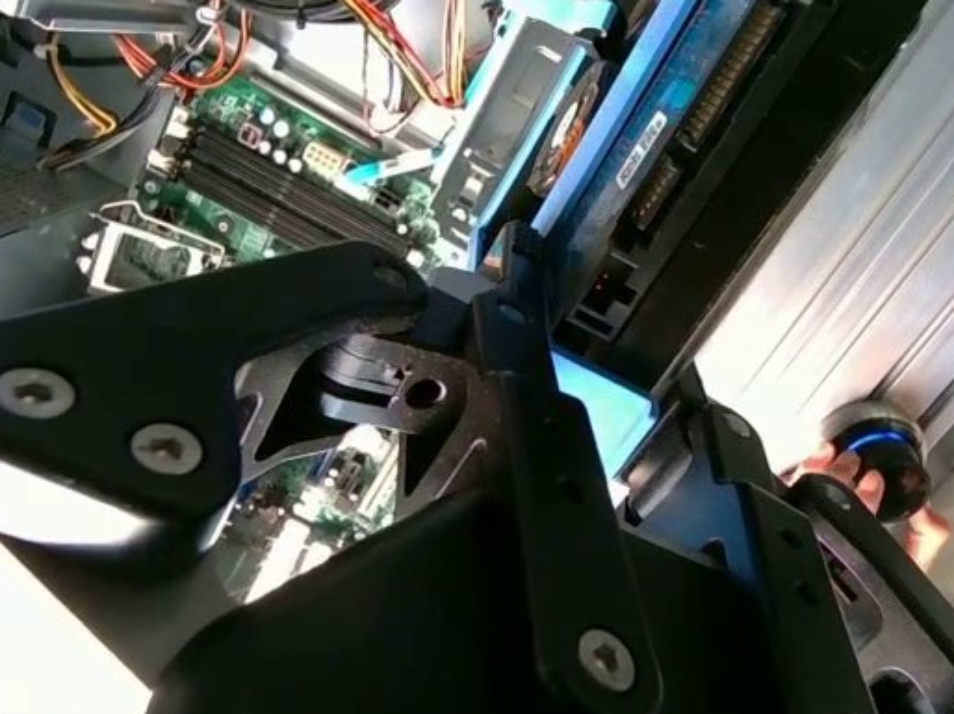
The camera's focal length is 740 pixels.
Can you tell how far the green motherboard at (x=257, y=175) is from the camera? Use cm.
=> Approx. 40.8cm
